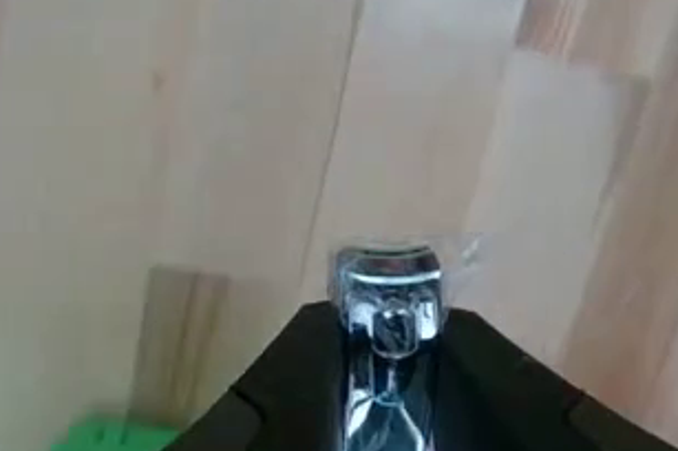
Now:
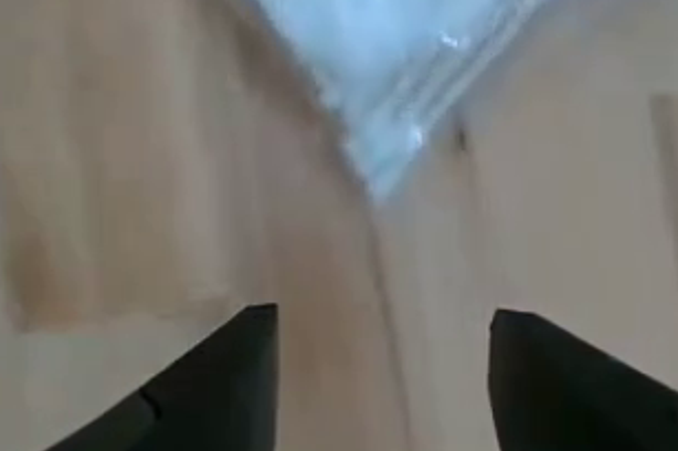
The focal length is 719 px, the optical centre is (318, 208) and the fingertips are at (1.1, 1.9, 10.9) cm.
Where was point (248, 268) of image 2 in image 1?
[676, 64]
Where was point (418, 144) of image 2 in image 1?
out of view
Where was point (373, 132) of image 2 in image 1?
out of view
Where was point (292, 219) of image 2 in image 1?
out of view
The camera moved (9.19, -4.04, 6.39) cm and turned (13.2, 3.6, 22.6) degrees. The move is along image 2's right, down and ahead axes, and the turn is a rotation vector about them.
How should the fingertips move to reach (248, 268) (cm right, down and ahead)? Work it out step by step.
Match in image 1: (676, 64)
Lens distortion: small
Without the rotation = (676, 64) rotated by (-13.2, -3.6, -22.6) degrees = (564, 120)
Shift in x = 564 - 248 = 316 px
Pixels from centre = 564 - 318 = 246 px
Depth = (focal length × move right - pixels from centre × move ahead) / shift = (719 × 9.19 - 246 × 6.39) / 316 = (6607.61 - 1571.94) / 316 = 5035.67 / 316 = 15.9 cm
Right of the camera = (x - centre x) × depth / focal length = (248 - 318) × 15.9 / 719 = -1.5 cm
Down from the camera = (y - centre y) × depth / focal length = (268 - 208) × 15.9 / 719 = 1.3 cm
From the fingertips = (right, down, depth) - fingertips = (-1.5, 1.3, 15.9) - (1.1, 1.9, 10.9) = (-2.6, -0.6, 5.0) cm
Between the fingers? no
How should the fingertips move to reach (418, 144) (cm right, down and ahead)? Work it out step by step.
Match in image 1: out of view, so can't triangulate
Depth ≈ 15.1 cm
Right of the camera = (x - centre x) × depth / focal length = (418 - 318) × 15.1 / 719 = 2.1 cm
Down from the camera = (y - centre y) × depth / focal length = (144 - 208) × 15.1 / 719 = -1.3 cm
From the fingertips = (right, down, depth) - fingertips = (2.1, -1.3, 15.1) - (1.1, 1.9, 10.9) = (1.0, -3.2, 4.2) cm
Between the fingers? no
